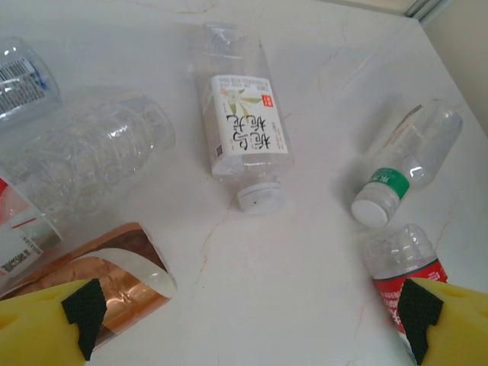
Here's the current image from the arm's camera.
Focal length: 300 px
The white label at (244,122) sits 0.19m from the gripper's fingertips.
